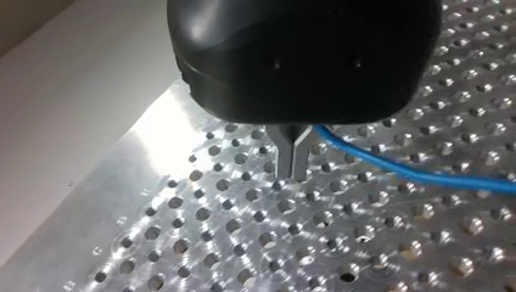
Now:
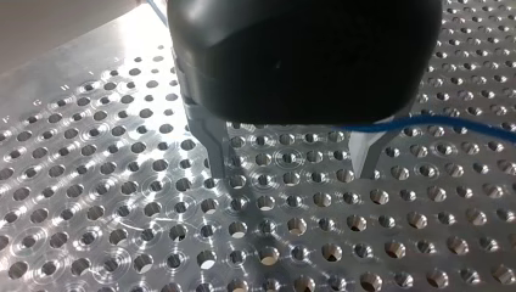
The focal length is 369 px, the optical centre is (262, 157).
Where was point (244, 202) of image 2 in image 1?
[464, 164]
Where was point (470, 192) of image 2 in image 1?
out of view
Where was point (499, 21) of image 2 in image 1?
out of view
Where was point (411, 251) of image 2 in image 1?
out of view
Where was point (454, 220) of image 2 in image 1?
out of view
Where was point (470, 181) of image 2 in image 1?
out of view
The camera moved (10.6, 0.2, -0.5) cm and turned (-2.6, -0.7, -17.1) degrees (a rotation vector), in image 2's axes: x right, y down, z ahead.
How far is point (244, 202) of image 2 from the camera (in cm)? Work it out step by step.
In image 1: (464, 164)
Lens distortion: small
Corrected for the turn = (464, 164) rotated by (2.6, 0.7, 17.1) degrees = (461, 207)
Disparity in x = 461 − 244 = 217 px
Pixels from centre = 461 − 262 = 199 px
Depth = (focal length × move right − pixels from centre × move ahead) ÷ disparity = (369 × 10.6 − 199 × (-0.5)) ÷ 217 = (3911.4 − (-99.5)) ÷ 217 = 4010.9 ÷ 217 = 18.5 cm
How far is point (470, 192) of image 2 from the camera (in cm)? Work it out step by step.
In image 1: out of view, so can't triangulate
Depth by eye ≈ 18.5 cm
